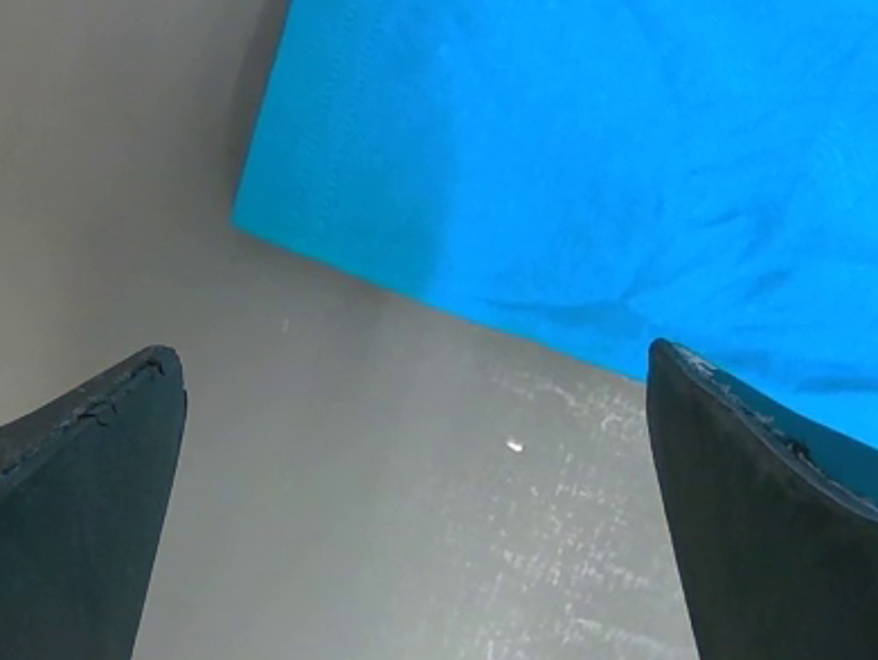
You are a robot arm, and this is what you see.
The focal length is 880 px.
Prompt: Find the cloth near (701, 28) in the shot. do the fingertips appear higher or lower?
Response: Lower

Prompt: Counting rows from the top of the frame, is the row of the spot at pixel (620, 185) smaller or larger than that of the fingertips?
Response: Smaller

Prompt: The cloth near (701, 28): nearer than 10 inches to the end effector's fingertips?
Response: Yes

